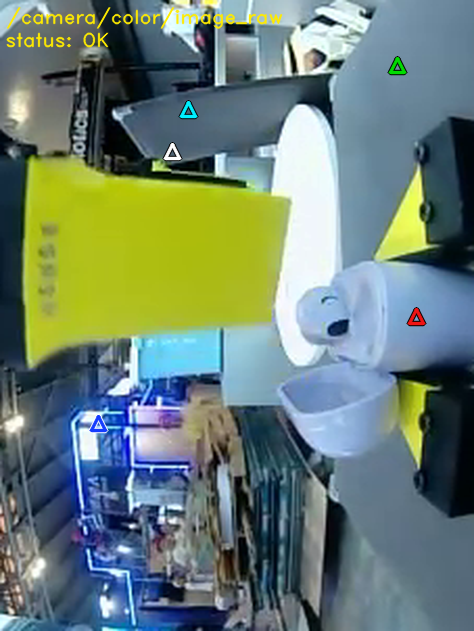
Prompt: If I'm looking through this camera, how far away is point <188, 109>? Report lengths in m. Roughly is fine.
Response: 1.0 metres

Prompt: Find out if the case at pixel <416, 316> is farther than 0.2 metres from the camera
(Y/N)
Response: N

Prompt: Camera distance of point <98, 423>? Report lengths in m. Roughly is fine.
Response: 5.9 metres

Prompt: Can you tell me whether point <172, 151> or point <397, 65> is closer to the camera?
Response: Point <397, 65>

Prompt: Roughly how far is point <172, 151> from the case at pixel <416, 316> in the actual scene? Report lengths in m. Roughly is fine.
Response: 1.3 metres

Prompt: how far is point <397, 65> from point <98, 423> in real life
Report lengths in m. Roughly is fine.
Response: 6.2 metres

